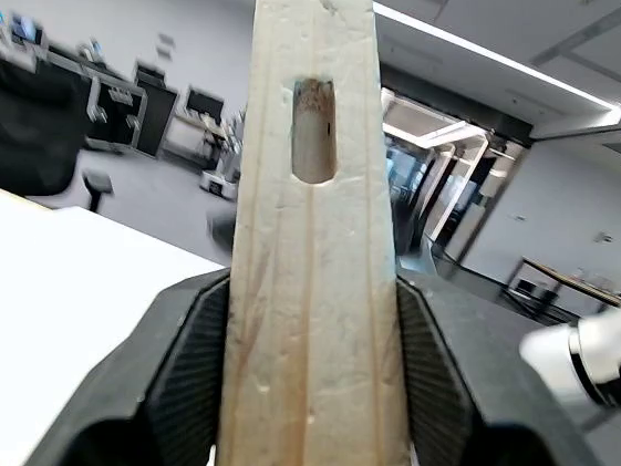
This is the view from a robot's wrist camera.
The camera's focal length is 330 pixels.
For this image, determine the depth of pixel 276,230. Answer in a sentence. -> From the lens, pixel 276,230 is about 0.083 m away.
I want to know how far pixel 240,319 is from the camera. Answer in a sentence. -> Relative to the camera, pixel 240,319 sits at a depth of 0.076 m.
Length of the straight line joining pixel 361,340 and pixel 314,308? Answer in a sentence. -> Pixel 314,308 lies at a distance from pixel 361,340 of about 0.013 m.
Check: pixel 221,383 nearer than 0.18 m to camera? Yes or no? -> yes
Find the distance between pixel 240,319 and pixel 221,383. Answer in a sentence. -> The real-world distance between pixel 240,319 and pixel 221,383 is approximately 0.014 m.
